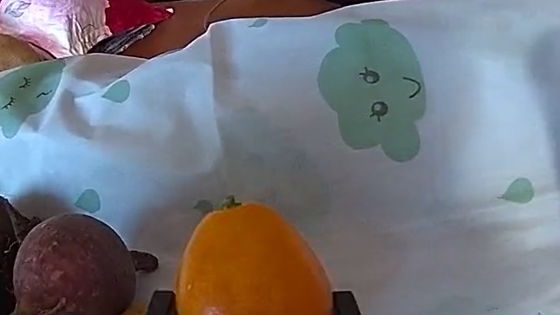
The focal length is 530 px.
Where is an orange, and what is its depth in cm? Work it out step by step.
Pixel: (253, 294)
Opposite edges: (176, 296), (331, 293)
Size in pixels = √((331 − 176)² + (296 − 293)²) = 155 px
True size ≈ 3.2 cm
Depth = focal length × true size / size in pixels = 530 × 3.2 / 155 = 10.9 cm
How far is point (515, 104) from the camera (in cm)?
19.9
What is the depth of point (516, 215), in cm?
19.4
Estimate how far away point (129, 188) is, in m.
0.230
